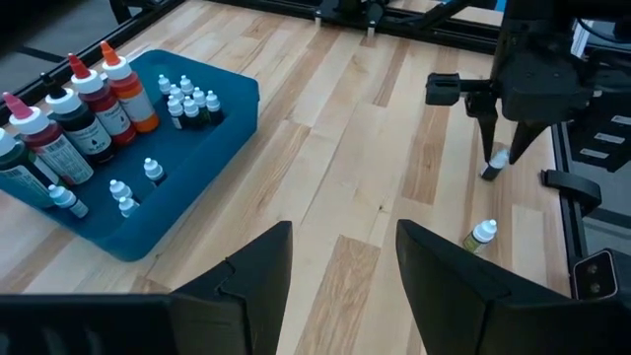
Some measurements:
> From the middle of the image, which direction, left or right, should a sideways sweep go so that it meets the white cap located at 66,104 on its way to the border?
left
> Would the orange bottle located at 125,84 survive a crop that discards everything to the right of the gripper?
yes
